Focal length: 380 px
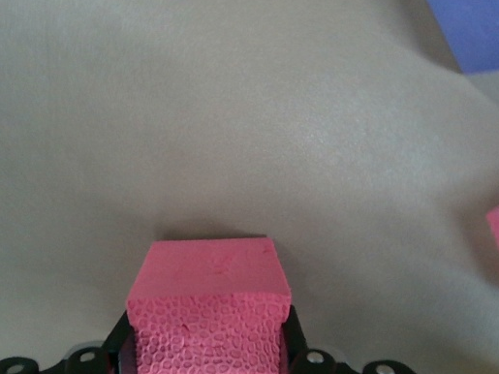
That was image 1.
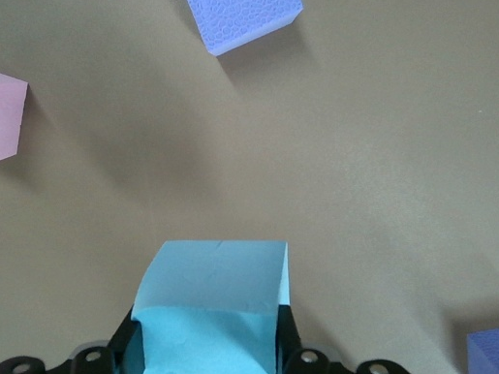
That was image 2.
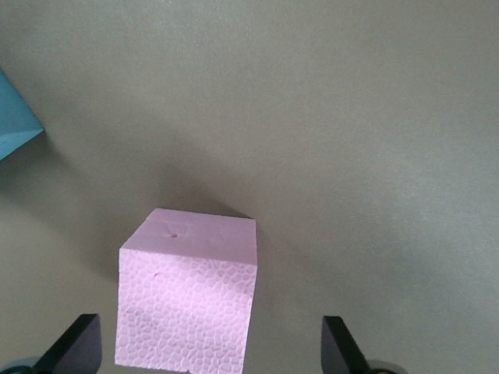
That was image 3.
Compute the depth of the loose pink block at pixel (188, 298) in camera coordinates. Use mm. 165
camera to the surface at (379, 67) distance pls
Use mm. 204
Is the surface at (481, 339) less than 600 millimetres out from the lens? yes
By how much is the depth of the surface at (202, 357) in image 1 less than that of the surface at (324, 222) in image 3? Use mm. 92
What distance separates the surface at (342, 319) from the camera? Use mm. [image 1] 208
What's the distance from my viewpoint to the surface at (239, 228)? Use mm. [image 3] 203
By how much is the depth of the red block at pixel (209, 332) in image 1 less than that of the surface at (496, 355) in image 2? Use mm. 190
